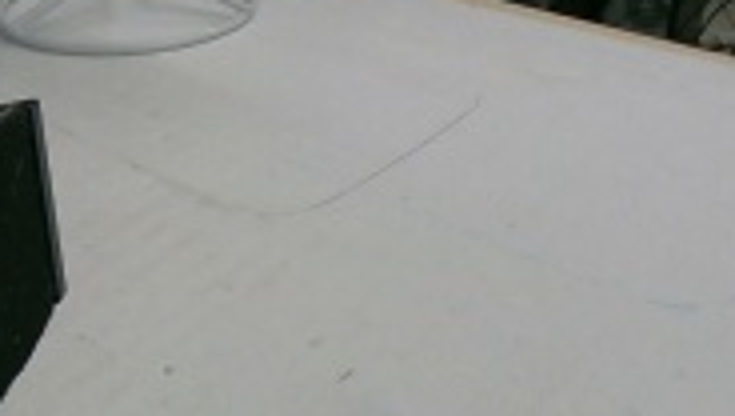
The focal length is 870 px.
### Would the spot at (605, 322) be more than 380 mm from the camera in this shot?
no

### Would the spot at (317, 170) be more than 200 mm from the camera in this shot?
yes

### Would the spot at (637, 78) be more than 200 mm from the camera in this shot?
yes

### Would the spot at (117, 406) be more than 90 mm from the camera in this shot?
yes

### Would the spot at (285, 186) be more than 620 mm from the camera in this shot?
no

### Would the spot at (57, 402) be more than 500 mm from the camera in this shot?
no

